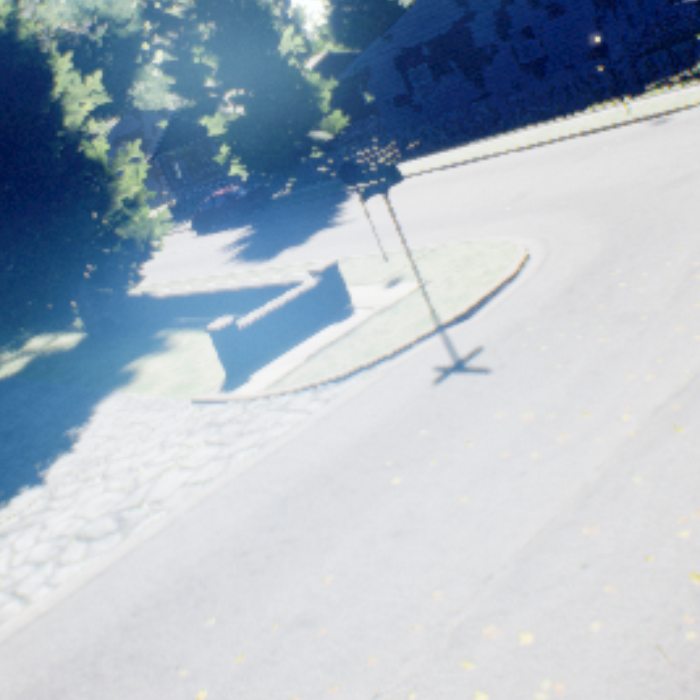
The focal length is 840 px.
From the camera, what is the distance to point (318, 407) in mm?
12025

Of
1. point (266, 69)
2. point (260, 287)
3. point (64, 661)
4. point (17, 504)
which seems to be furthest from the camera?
point (266, 69)

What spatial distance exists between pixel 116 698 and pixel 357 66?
116 ft

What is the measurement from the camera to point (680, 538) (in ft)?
22.7

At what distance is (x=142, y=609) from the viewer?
28.5ft

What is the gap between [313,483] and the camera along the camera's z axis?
9.90 m

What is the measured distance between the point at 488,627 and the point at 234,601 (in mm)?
2564

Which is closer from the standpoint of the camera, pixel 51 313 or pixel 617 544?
pixel 617 544

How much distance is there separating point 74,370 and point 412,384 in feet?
39.2

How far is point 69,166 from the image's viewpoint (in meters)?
21.7

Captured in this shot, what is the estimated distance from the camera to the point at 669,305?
10922 millimetres

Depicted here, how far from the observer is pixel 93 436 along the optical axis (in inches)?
585

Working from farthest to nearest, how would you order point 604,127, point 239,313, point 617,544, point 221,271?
point 221,271, point 604,127, point 239,313, point 617,544

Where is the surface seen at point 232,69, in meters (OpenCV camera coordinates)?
(-5.57, -13.31, 37.65)

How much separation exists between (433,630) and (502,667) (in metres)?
0.70

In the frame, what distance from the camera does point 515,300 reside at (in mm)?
13275

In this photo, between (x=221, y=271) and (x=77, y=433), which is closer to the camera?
(x=77, y=433)

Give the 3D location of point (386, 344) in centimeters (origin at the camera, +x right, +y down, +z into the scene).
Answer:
(50, -18, 1321)

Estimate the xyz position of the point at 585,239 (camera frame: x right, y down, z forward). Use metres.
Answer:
(3.91, -1.98, 14.73)

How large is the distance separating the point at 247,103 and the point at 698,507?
35.2 m

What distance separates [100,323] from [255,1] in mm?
21282

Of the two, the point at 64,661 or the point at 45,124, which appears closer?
the point at 64,661

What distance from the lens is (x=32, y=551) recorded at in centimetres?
1086
